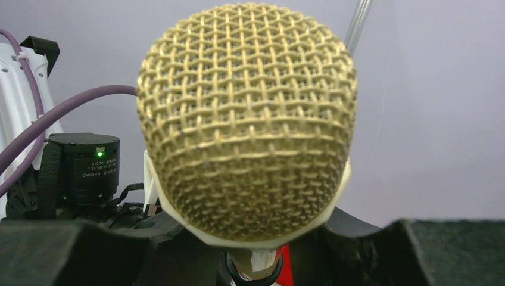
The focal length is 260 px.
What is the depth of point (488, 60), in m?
0.56
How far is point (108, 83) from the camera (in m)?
0.60
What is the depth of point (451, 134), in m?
0.60
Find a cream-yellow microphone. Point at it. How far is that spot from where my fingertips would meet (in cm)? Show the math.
Where the fingertips would meet: at (253, 177), depth ≈ 14.9 cm
Cream-yellow microphone: at (246, 101), depth ≈ 5.4 cm
Ahead = object depth - fingertip depth = 5.4 - 14.9 = -9.5 cm
Right of the fingertips ≈ -0.1 cm
Down from the fingertips ≈ -2.8 cm
Distance = sqrt(ahead^2 + right^2 + down^2) = sqrt((-9.5)^2 + (-0.1)^2 + (-2.8)^2) = 9.9 cm
